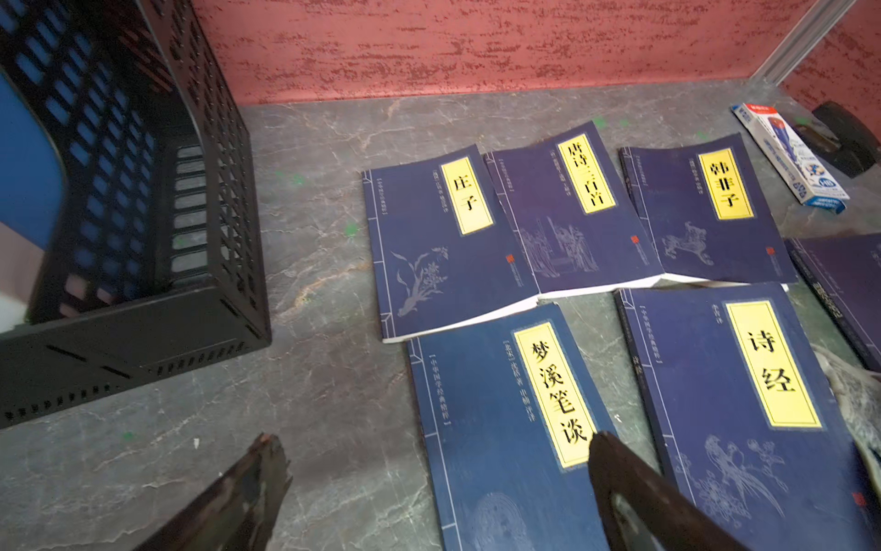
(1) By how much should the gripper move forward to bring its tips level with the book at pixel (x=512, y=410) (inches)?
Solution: 3.8in.
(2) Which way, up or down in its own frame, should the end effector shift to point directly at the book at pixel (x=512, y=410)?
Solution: Down.
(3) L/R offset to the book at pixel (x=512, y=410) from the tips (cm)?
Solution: 5.5cm to the right.
